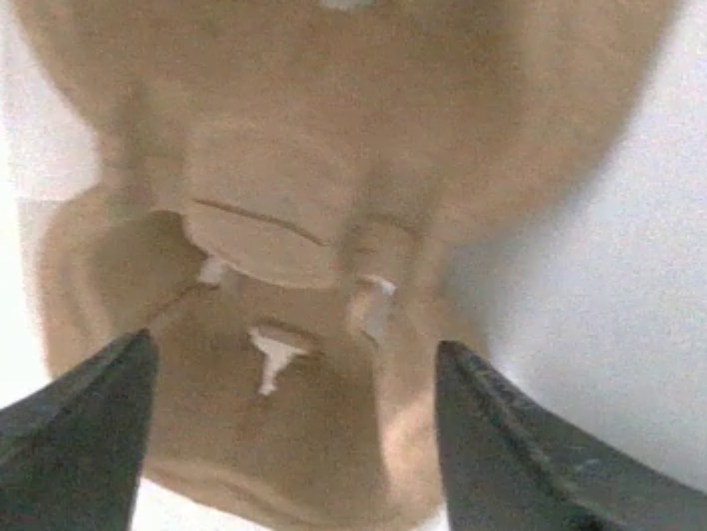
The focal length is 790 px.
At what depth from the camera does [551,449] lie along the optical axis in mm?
92

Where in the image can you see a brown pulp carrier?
(349,77)

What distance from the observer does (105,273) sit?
5.84 inches

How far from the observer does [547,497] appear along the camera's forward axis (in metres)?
0.084

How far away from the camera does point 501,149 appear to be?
12.6 centimetres

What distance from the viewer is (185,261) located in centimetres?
15.8

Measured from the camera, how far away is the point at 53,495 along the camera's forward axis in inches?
3.94
